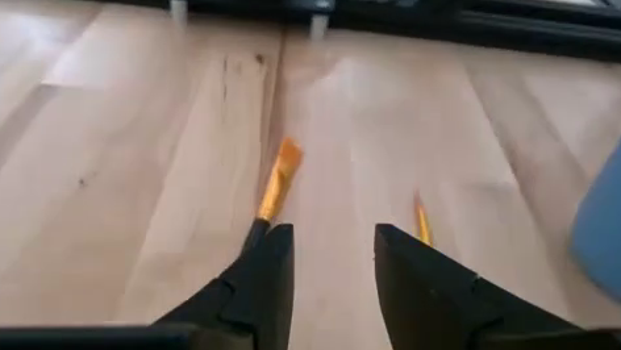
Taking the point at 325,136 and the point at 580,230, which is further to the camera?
the point at 325,136

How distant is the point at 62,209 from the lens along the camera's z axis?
7.04 inches

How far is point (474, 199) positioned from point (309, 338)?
115 millimetres

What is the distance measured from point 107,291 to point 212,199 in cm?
5.9

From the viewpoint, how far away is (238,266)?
8.1cm

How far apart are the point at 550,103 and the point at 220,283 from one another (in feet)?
0.97

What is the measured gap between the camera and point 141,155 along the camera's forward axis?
20.8 cm

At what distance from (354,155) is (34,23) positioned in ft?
0.78

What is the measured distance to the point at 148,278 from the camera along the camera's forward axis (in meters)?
0.16

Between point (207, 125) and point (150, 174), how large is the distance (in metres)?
0.04

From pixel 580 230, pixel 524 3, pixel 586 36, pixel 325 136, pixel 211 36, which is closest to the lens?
pixel 580 230

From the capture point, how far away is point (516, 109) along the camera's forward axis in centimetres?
28.4

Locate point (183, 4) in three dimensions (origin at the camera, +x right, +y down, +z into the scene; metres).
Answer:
(-0.094, -0.126, 0.310)

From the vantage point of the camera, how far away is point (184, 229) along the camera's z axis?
181 mm

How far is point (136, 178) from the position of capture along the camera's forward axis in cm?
19.7

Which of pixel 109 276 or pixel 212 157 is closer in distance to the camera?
pixel 109 276

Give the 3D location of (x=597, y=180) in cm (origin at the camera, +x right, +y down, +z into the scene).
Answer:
(12.3, 0.3, 18.6)

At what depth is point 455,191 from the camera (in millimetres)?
221

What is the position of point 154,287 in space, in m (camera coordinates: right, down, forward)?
(-0.059, 0.043, 0.160)

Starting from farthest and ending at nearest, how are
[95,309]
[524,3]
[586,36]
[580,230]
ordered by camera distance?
[524,3]
[586,36]
[580,230]
[95,309]

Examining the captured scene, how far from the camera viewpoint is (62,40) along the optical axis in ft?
0.90

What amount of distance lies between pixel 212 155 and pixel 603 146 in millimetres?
238

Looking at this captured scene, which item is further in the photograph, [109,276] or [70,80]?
[70,80]
